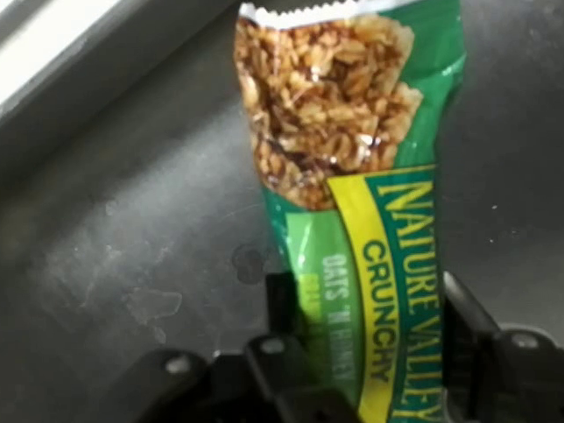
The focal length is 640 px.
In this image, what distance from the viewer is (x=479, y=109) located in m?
0.319

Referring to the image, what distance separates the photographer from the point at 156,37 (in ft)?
0.848

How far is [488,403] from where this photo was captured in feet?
0.415

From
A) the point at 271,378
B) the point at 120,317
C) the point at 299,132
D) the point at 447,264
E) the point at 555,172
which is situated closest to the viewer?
the point at 271,378

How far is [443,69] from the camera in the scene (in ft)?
0.451

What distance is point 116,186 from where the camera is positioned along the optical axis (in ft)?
1.161

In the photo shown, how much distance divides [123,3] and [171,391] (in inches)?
5.54

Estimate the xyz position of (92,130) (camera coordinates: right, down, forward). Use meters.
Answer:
(-0.098, -0.042, 0.328)

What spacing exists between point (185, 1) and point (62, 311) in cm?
21.2

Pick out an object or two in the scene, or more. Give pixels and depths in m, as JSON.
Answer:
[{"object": "chocolate bar", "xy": [357, 216], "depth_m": 0.142}]

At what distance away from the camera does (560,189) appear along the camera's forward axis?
32.5cm

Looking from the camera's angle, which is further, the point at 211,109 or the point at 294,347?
the point at 211,109

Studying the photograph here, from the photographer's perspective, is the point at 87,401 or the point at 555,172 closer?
the point at 555,172

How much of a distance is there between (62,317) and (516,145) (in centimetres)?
26.6

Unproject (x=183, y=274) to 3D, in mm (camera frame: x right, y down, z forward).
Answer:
(-57, 37, 367)

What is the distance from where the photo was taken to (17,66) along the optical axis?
0.704 feet

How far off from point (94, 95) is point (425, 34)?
182 millimetres

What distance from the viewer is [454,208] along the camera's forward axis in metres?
0.336
